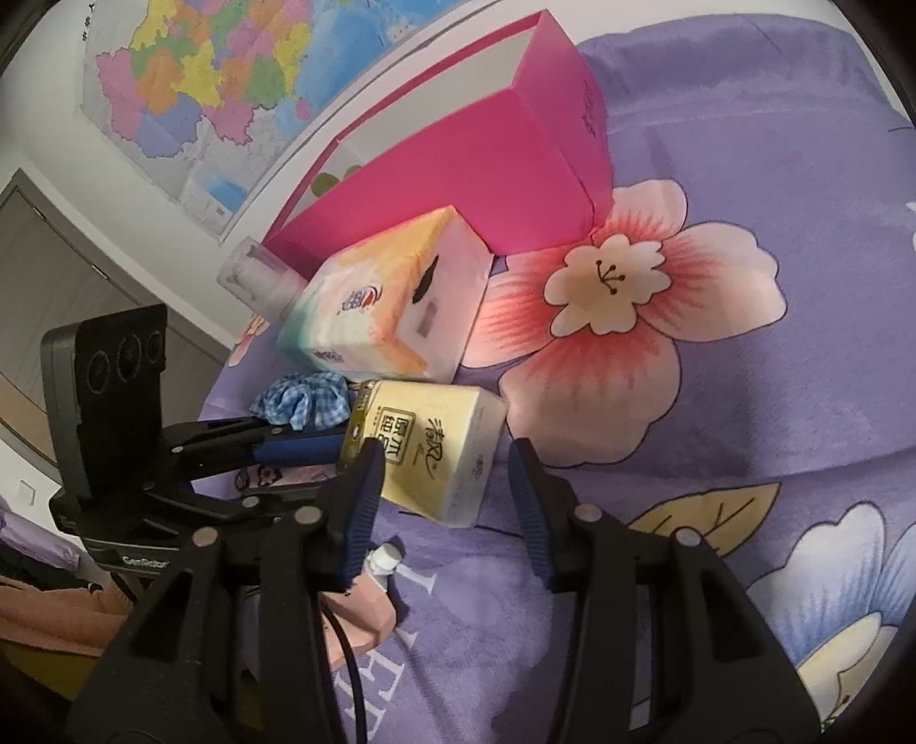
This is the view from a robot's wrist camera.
Q1. Seen through the back of a slide of this image, which side holds the map, left or right?
A1. Right

Q2. For the shortest reach from an image edge to the map, should the arm enter from the left or right edge?
A2. Left

